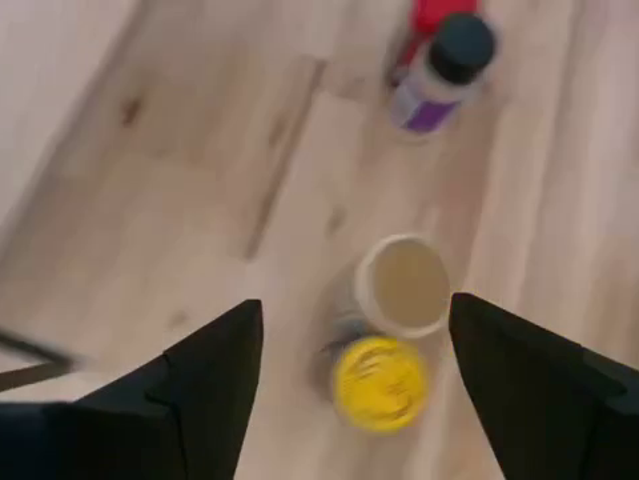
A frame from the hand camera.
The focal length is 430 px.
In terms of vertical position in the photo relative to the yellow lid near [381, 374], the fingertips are further up.
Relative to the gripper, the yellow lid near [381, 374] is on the right.
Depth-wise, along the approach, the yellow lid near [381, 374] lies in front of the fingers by 9 centimetres.
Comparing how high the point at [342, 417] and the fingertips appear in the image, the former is lower.
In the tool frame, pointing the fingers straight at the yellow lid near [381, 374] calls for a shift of 2 centimetres to the right and 9 centimetres down.
